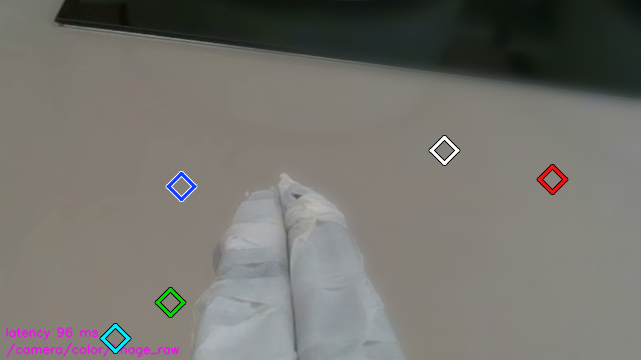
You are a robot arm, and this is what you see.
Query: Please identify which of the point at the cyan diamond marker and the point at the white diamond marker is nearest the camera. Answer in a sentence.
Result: Between the point at the cyan diamond marker and the point at the white diamond marker, the one closer to the camera is the point at the cyan diamond marker.
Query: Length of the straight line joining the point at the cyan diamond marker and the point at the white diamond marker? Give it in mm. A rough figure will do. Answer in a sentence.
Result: The vector from the point at the cyan diamond marker to the point at the white diamond marker has a length of 208 mm.
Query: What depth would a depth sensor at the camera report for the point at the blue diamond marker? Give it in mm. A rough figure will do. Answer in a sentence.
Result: The point at the blue diamond marker lies at roughly 296 mm from the camera.
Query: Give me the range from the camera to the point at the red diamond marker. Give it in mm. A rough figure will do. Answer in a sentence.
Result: The distance between the camera and the point at the red diamond marker comes out to 344 mm.
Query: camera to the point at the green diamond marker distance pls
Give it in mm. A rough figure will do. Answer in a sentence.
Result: The depth of the point at the green diamond marker is 252 mm.
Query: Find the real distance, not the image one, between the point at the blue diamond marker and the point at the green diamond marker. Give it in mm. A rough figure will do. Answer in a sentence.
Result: Measured point to point, the point at the blue diamond marker and the point at the green diamond marker are 68 mm apart.
